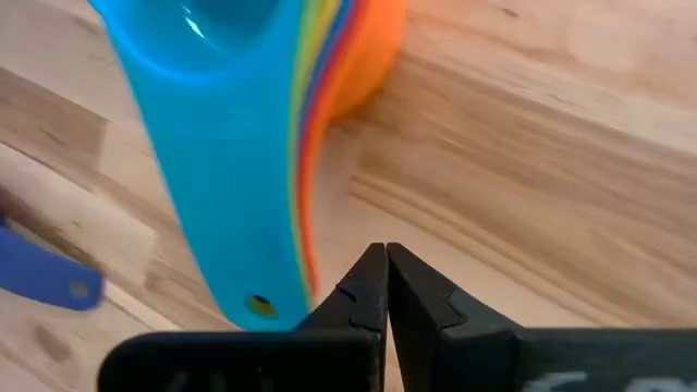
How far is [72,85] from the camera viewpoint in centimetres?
19.1

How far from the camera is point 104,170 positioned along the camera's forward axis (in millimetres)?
191

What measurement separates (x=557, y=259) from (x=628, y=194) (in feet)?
0.105

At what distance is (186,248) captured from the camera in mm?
180

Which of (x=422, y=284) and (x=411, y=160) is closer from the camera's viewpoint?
(x=422, y=284)

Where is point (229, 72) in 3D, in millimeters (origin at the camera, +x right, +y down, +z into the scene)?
(-30, -29, 82)

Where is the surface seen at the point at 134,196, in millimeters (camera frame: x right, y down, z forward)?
(-118, 0, 187)

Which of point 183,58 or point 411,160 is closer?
point 183,58

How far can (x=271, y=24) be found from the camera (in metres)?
0.079

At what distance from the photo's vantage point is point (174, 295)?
0.610ft

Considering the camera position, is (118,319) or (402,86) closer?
(402,86)

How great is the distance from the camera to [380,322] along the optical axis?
2.39 inches

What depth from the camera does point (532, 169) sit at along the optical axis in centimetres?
12.7

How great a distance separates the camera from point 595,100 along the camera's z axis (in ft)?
0.388

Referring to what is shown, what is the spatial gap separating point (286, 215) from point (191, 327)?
13.4cm

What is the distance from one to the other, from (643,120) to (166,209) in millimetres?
206

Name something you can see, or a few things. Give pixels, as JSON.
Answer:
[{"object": "stacked handles", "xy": [310, 277]}]

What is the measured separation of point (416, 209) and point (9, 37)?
0.251 meters
